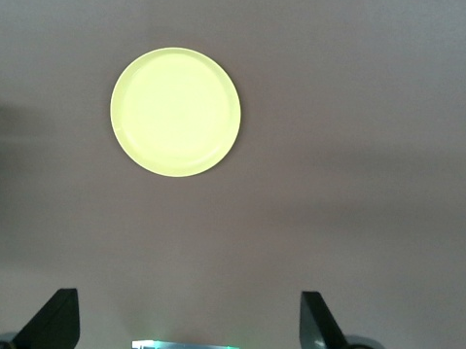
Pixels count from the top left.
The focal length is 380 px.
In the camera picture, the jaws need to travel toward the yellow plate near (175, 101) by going up.
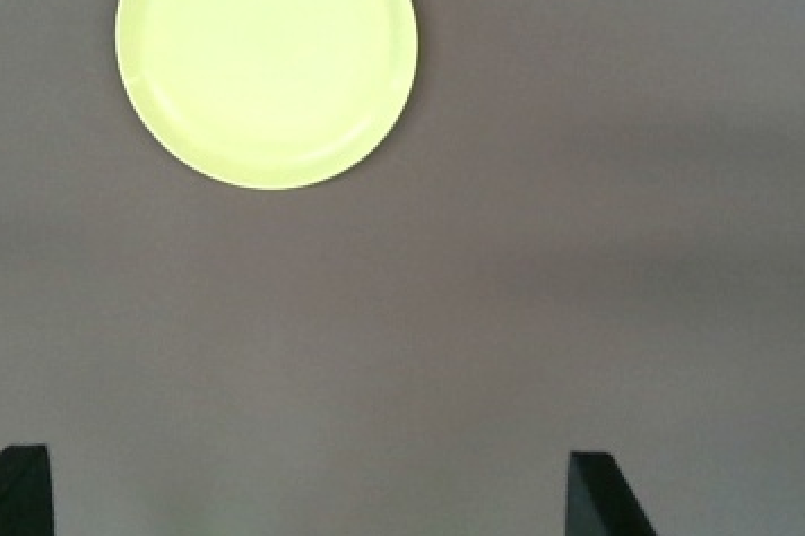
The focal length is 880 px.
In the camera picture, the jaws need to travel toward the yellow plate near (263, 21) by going up.
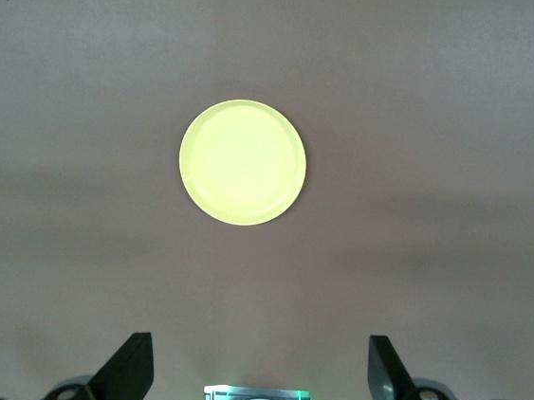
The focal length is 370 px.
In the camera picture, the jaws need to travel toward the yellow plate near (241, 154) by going up.
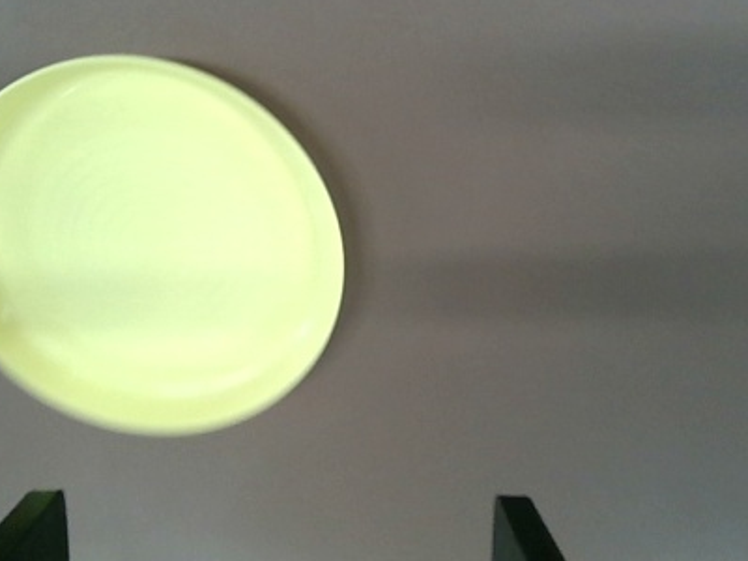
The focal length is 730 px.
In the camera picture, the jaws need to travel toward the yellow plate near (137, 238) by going up.
